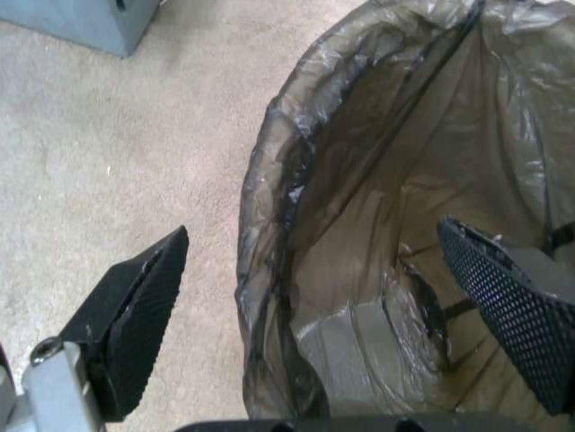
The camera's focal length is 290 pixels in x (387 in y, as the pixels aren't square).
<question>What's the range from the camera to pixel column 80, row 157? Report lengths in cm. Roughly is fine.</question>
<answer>Looks like 38 cm.</answer>
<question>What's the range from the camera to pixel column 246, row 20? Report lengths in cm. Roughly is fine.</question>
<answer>Looks like 50 cm.</answer>
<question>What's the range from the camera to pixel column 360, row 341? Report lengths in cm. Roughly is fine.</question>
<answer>Looks like 34 cm.</answer>
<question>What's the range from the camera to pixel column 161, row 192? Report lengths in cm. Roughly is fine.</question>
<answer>Looks like 38 cm.</answer>
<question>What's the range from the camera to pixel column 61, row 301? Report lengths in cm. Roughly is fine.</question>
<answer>Looks like 33 cm.</answer>
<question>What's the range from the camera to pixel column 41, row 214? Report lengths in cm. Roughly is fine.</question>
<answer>Looks like 35 cm.</answer>
